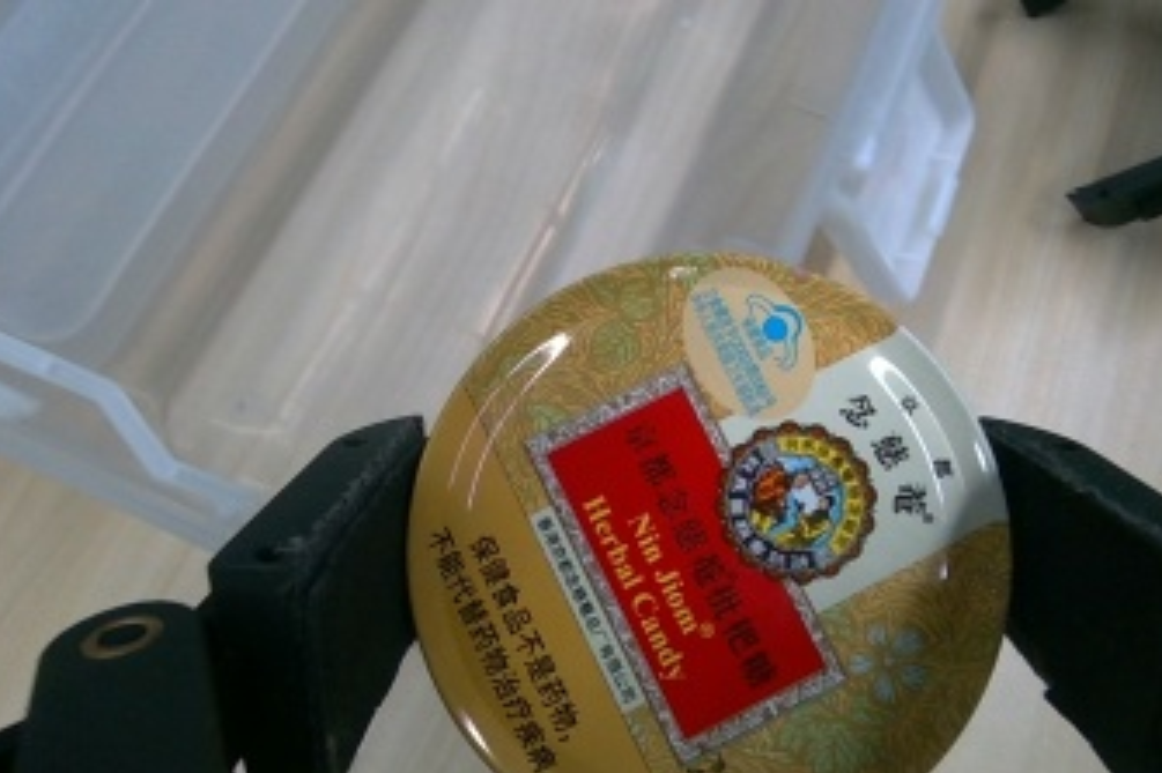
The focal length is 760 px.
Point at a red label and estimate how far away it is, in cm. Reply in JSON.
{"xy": [709, 615], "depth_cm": 8.1}
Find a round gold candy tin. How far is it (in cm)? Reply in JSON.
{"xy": [709, 556], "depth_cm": 8.2}
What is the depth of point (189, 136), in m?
0.289
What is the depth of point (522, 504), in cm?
8.3
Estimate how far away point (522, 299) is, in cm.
26.9
